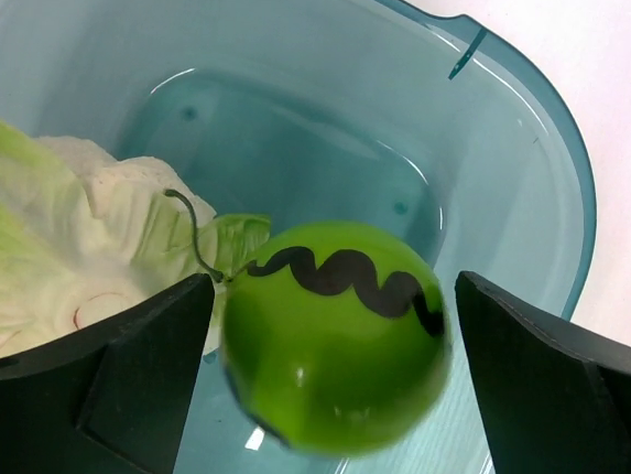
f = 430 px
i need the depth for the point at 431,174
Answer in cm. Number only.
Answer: 23.6
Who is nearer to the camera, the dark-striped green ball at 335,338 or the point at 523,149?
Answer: dark-striped green ball at 335,338
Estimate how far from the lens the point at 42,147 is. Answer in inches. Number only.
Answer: 5.9
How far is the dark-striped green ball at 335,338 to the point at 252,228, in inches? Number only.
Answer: 3.8
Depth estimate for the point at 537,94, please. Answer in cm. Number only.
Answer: 15.7
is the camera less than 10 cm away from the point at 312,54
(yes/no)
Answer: no
